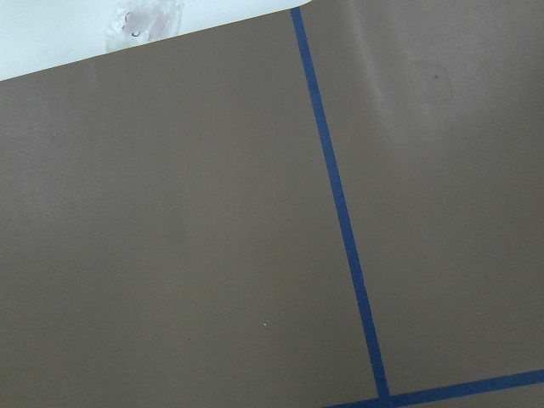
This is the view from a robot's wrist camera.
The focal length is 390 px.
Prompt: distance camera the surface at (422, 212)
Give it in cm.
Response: The depth is 36.9 cm.

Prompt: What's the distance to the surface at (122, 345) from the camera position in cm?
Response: The camera is 38.0 cm from the surface at (122, 345).

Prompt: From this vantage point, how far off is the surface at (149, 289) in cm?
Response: The surface at (149, 289) sits about 38.7 cm away.

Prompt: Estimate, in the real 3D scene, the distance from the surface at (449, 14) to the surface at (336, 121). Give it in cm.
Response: ~16.1 cm

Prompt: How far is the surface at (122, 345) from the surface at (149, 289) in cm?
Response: Just about 5.8 cm.

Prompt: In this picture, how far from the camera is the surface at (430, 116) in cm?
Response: It's 38.5 cm away.

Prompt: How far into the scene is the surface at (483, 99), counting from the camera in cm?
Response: Estimated at 38.2 cm.

